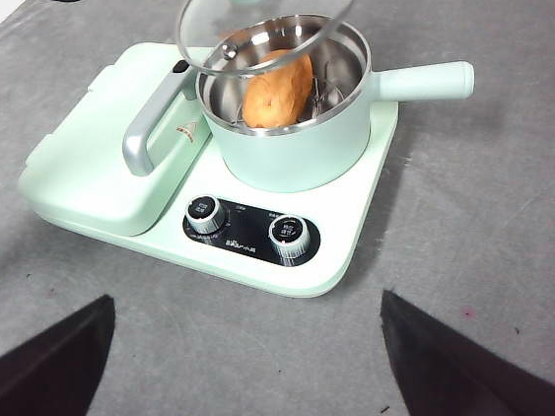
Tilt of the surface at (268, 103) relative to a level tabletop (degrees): 34
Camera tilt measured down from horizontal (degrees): 53
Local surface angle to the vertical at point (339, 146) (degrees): 0
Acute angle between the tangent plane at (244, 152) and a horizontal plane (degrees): 89
